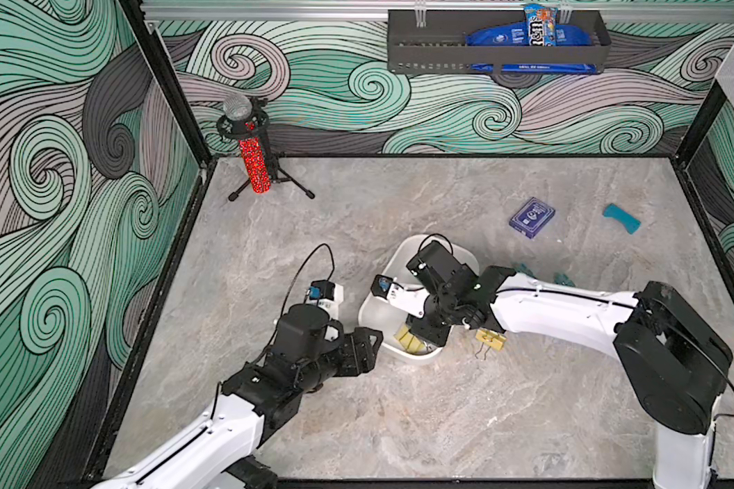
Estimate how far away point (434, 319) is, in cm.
78.0
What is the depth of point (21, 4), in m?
0.715
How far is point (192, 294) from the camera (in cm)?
100.4
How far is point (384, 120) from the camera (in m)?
1.199
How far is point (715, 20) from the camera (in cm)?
100.0
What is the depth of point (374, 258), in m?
1.053
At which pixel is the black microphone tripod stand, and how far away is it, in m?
(254, 127), 0.955 m
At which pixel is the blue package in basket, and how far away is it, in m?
(542, 28), 0.918 m
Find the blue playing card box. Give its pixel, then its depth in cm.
(529, 219), 109.0 cm
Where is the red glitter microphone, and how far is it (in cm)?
(257, 171), 104.2 cm
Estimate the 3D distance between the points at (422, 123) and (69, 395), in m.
0.850
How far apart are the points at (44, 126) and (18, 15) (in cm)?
15.7
